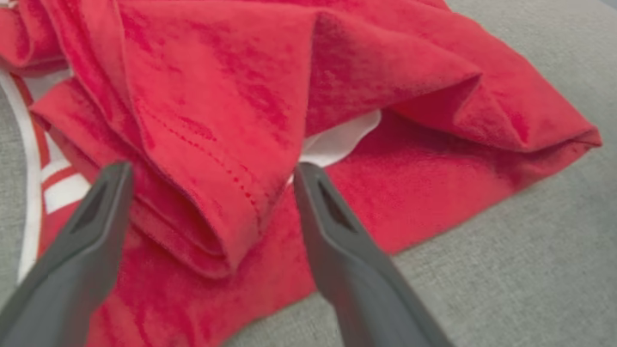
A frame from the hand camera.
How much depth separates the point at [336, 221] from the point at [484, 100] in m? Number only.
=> 0.085
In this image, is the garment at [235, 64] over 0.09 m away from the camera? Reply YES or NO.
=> YES
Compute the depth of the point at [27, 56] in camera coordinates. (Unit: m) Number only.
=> 0.120
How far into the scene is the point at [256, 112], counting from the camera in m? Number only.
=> 0.125
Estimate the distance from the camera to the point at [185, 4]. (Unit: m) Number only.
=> 0.134
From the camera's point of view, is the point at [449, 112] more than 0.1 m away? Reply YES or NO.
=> YES
